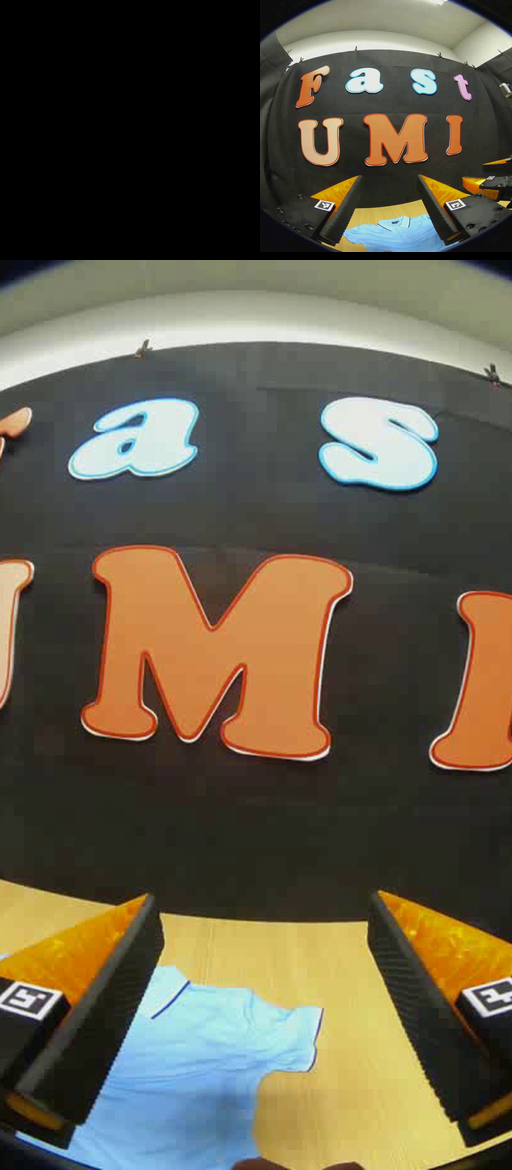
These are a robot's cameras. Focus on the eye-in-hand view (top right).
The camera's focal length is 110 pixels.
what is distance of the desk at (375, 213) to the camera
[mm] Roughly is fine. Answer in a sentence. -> The desk at (375, 213) sits about 496 millimetres away.
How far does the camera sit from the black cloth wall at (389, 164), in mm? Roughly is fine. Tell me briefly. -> About 573 millimetres from the camera.
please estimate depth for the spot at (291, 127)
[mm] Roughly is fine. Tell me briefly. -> Looks like 554 millimetres.
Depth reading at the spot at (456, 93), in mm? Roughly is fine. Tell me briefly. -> About 667 millimetres from the camera.
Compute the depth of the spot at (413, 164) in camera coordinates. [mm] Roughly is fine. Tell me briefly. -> Estimated at 583 millimetres.
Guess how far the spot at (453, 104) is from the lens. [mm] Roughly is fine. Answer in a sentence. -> It's 649 millimetres away.
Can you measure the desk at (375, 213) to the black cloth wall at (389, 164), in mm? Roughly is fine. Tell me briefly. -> Around 397 millimetres, point to point.
